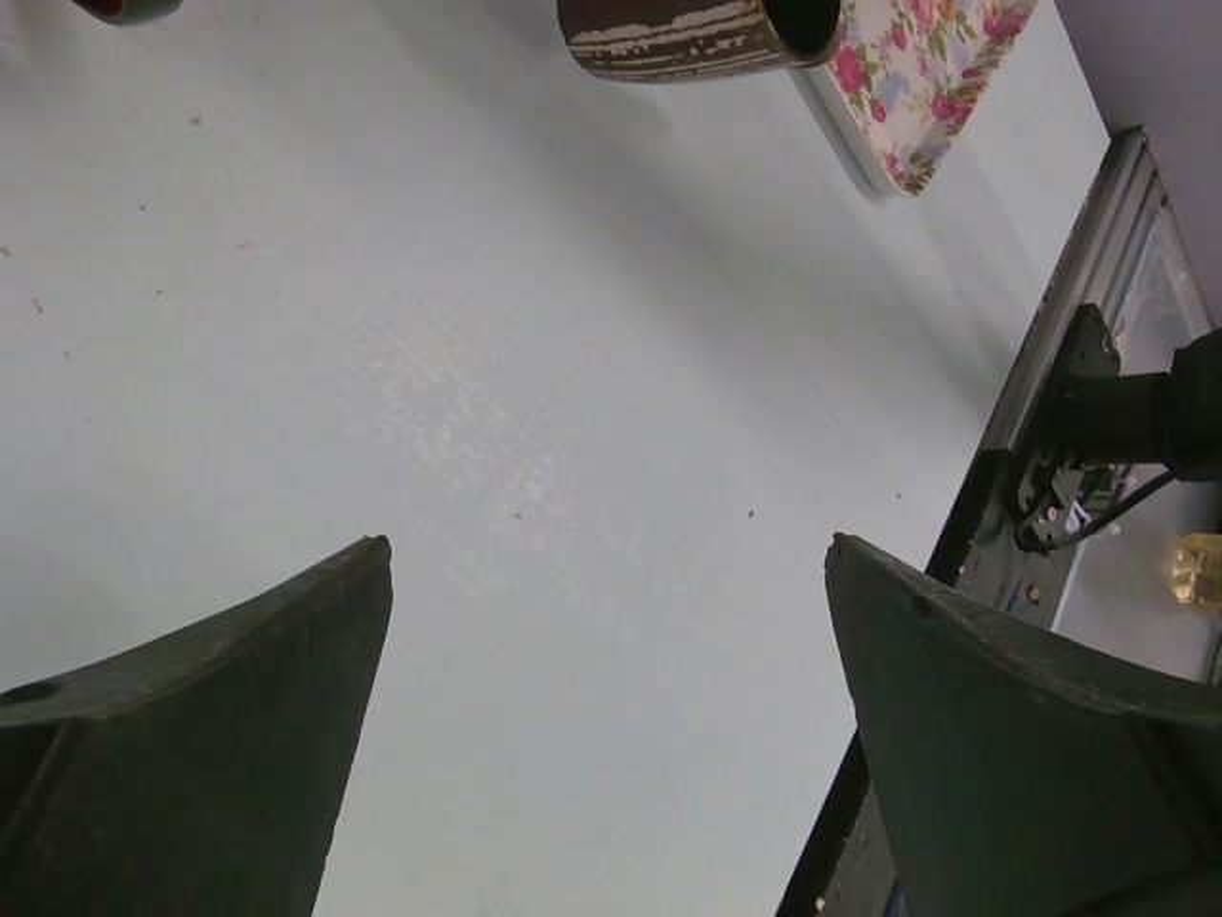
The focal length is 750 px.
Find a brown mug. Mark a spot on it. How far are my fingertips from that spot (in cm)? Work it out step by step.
Where the fingertips would meet: at (608, 553), depth ≈ 14.9 cm
Brown mug: at (625, 39), depth ≈ 27.1 cm
Forward = object depth - fingertip depth = 27.1 - 14.9 = 12.2 cm
Right of the fingertips ≈ 0.5 cm
Down from the fingertips ≈ -17.3 cm
Distance = √(forward² + right² + down²) = √(12.2² + 0.5² + (-17.3)²) = 21.2 cm
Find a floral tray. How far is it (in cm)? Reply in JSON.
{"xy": [902, 85], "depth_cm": 43.8}
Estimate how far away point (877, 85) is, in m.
0.423
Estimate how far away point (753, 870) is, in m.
0.357
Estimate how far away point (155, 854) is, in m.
0.074
